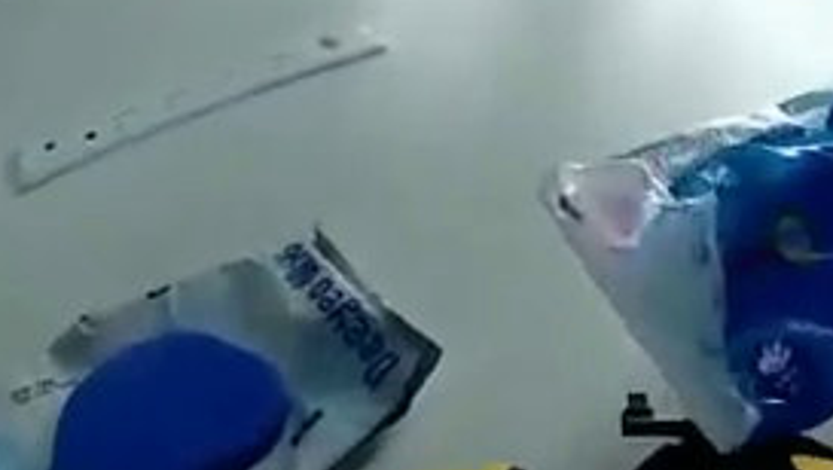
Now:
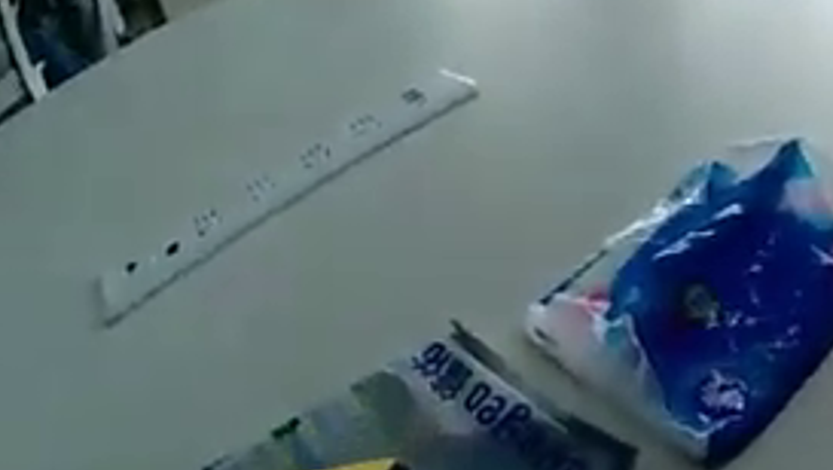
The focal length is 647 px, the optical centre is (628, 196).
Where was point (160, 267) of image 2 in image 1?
[75, 149]
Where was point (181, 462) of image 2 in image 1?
[61, 311]
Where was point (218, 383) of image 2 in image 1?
[106, 252]
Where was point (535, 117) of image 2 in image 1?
[428, 77]
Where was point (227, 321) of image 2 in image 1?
[124, 203]
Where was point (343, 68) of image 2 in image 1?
[270, 7]
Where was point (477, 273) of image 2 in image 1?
[345, 195]
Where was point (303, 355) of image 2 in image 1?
[184, 239]
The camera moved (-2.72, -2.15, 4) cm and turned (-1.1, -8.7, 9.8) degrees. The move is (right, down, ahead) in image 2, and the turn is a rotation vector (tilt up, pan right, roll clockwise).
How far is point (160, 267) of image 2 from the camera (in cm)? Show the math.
Match in image 1: (75, 149)
Lens distortion: too large to triangulate
Depth by eye ~ 31.2 cm
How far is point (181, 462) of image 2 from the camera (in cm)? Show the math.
Match in image 1: (61, 311)
Lens distortion: too large to triangulate
Depth by eye ~ 21.2 cm
